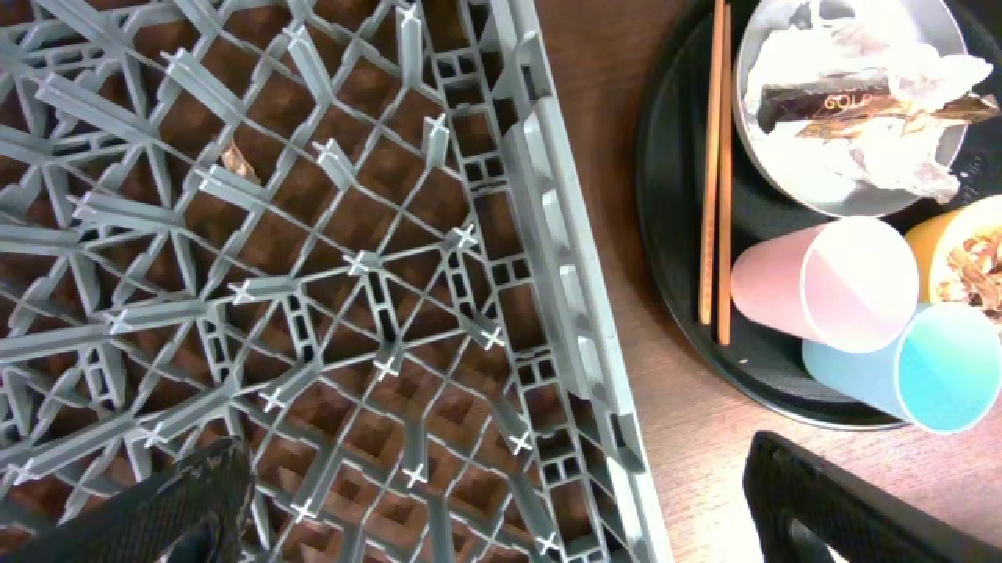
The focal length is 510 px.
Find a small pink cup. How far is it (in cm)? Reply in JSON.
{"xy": [822, 280], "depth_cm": 30.9}
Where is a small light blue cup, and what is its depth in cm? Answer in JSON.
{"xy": [927, 380], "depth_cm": 31.8}
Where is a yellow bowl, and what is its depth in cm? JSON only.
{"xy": [947, 229], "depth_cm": 34.0}
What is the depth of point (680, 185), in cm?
35.7
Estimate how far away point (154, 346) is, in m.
0.301
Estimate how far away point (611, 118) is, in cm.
35.3
